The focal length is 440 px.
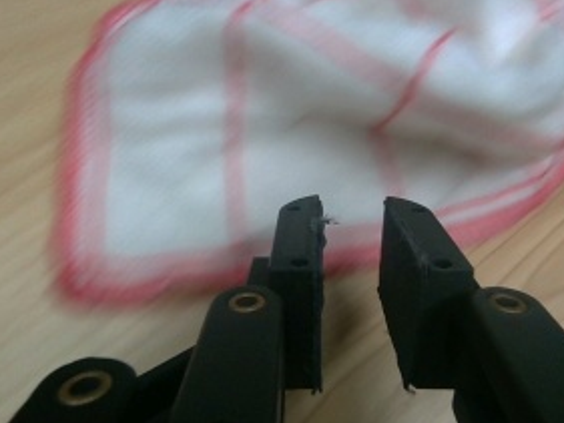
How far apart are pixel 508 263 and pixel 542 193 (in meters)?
0.03

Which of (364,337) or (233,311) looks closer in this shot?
(233,311)

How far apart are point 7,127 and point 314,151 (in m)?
0.10

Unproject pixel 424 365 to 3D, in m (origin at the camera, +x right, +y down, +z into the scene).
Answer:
(0.025, 0.028, 0.075)

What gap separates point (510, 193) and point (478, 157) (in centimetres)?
1.6

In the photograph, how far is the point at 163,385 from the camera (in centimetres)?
6.4

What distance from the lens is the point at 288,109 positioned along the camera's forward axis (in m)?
0.15

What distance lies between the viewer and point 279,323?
0.07 metres

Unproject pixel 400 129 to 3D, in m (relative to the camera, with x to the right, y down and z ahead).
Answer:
(0.039, -0.027, 0.142)

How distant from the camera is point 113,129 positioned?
0.475 feet

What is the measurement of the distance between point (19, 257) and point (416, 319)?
0.11 metres

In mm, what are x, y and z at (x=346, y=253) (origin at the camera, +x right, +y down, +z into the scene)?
(19, 12, 125)

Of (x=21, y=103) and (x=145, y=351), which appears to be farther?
(x=21, y=103)

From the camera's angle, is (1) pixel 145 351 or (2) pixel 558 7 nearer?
(1) pixel 145 351

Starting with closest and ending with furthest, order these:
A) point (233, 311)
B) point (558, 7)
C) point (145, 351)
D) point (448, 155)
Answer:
point (233, 311) → point (145, 351) → point (448, 155) → point (558, 7)

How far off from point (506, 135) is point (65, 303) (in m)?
0.14

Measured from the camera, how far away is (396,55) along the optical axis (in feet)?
0.48

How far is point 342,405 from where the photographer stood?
0.349 ft

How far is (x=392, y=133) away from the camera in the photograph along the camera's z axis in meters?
0.14

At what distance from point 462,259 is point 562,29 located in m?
0.15

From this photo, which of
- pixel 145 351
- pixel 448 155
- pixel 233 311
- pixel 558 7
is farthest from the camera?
pixel 558 7

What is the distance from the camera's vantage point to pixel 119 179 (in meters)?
0.14

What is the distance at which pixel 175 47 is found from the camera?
0.16 metres
